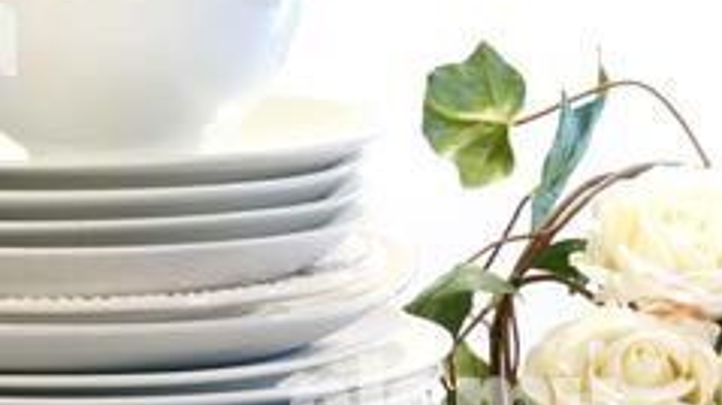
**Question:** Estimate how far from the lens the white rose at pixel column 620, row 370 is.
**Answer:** 5.7 feet.

